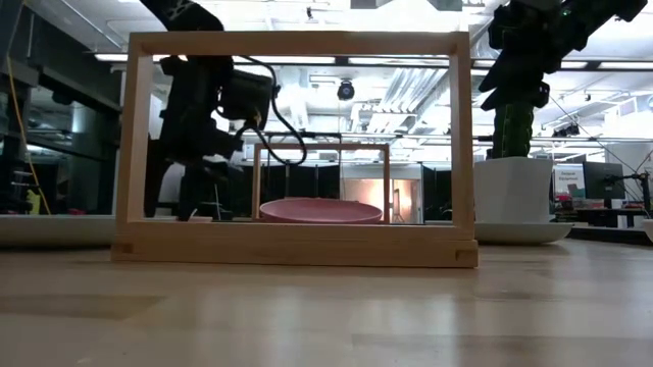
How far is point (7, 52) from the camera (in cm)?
41.5
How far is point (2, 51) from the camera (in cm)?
40.6
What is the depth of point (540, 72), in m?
0.462
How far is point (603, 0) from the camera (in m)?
0.414
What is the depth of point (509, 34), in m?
0.422
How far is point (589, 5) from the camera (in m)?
0.416
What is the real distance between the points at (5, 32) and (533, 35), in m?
0.642
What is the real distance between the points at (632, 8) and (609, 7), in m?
0.032
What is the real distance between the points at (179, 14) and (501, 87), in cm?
45.3
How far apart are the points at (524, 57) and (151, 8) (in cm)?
49.1
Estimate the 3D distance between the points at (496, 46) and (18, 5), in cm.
65.2
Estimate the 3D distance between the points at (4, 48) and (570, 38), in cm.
70.6
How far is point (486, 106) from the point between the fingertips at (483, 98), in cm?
1.8
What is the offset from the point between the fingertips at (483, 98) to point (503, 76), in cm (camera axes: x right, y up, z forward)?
1.1, 1.9, -3.3
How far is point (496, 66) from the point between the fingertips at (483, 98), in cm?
4.3
